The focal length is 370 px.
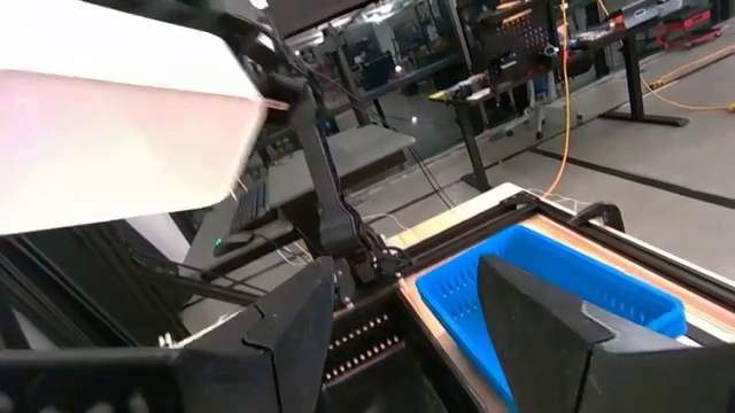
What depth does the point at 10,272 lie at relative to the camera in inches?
80.52

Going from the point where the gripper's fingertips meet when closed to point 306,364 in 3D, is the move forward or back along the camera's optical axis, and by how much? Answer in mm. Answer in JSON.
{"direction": "back", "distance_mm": 33}

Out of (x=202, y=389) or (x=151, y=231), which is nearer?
(x=202, y=389)

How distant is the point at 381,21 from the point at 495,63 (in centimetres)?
208.6

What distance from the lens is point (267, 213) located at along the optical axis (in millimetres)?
1207

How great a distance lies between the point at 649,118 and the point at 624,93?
0.90 m

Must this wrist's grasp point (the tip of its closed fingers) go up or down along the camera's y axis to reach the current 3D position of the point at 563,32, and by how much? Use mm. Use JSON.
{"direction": "up", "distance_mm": 1211}

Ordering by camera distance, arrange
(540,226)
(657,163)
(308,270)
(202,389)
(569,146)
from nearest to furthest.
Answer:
(202,389), (308,270), (540,226), (657,163), (569,146)

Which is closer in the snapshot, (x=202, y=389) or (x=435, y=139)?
(x=202, y=389)

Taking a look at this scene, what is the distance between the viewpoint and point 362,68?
429.0cm

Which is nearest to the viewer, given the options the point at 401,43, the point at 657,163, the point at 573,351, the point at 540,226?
the point at 573,351

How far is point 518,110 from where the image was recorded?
375.1 cm

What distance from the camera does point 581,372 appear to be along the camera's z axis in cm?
6.1

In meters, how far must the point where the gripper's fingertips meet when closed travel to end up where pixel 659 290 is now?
0.20

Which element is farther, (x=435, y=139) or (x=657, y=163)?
(x=435, y=139)

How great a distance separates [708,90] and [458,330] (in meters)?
4.23

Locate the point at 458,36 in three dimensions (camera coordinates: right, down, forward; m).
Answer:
(0.939, -1.900, 4.136)

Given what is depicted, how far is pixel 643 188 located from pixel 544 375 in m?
2.79

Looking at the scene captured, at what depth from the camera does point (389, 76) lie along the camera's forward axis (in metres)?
4.35

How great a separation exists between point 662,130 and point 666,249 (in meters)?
1.59

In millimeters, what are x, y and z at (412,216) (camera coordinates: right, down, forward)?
(326, 80, 3163)

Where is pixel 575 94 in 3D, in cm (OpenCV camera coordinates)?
(236.8, -131.9, 435.8)

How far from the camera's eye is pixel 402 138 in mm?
1239

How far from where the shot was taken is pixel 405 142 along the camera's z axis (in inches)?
46.92

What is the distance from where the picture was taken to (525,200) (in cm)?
81.0

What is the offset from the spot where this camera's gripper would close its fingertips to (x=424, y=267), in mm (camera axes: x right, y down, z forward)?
(89, 103, 634)

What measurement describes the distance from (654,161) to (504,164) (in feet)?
3.73
